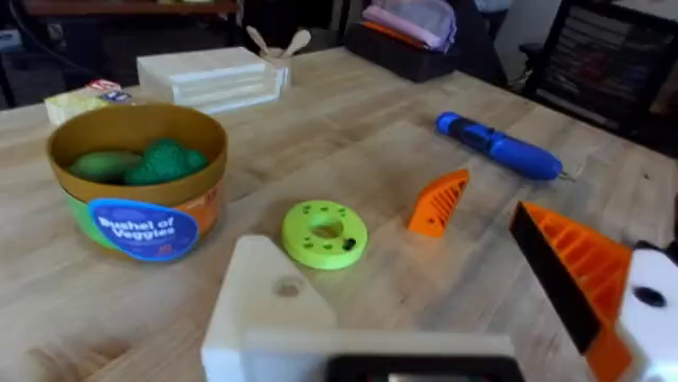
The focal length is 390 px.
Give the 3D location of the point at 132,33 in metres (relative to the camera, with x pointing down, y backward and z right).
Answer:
(-1.251, -2.992, -1.577)

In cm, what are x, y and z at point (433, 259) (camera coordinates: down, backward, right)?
(6.9, -41.5, 10.5)

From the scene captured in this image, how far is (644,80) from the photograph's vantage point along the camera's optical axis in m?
1.402

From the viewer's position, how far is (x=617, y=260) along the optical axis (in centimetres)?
12.8

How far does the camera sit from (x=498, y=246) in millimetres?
451

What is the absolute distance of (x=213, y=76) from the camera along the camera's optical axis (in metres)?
0.581

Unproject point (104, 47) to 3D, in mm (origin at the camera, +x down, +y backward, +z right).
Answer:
(-531, -1388, -835)

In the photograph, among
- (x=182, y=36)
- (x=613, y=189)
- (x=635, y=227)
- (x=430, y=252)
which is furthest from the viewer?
(x=182, y=36)

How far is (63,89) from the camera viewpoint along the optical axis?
209.0 cm

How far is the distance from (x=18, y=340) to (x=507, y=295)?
1.369 ft

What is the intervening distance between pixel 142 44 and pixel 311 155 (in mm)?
2913

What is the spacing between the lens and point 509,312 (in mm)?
374

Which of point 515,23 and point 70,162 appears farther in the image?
point 515,23

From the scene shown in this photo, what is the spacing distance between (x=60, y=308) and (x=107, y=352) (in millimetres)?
59

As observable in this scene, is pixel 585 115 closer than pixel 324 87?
No

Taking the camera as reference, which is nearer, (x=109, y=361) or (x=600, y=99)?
(x=109, y=361)

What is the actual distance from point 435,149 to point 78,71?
4.541 feet

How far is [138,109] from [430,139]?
44.0cm

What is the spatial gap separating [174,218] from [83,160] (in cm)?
9.4

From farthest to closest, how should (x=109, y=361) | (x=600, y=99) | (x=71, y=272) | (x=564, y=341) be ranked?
(x=600, y=99)
(x=564, y=341)
(x=71, y=272)
(x=109, y=361)

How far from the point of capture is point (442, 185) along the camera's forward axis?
16.03 inches

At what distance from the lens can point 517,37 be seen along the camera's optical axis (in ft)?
8.409

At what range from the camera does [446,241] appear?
44.1 centimetres
